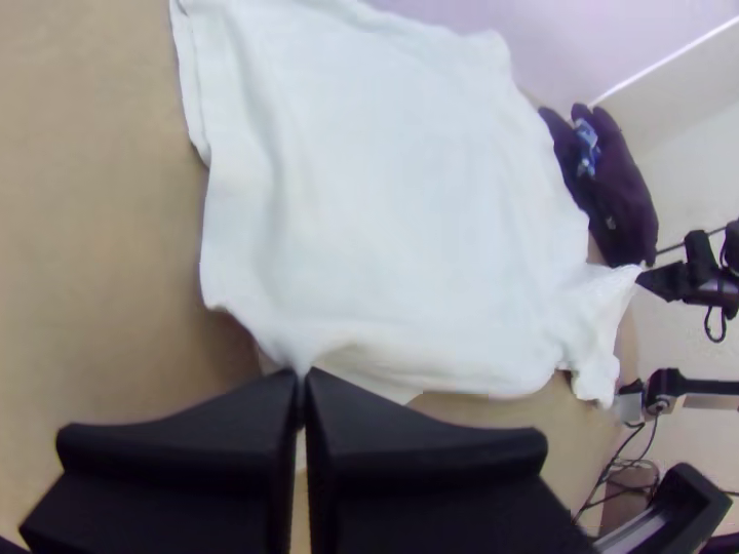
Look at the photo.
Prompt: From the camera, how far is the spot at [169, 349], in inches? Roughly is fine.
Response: 6 inches

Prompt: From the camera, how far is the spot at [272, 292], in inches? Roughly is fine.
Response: 7 inches

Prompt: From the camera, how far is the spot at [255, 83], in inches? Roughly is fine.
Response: 8 inches

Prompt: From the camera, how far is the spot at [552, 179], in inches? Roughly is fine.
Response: 20 inches

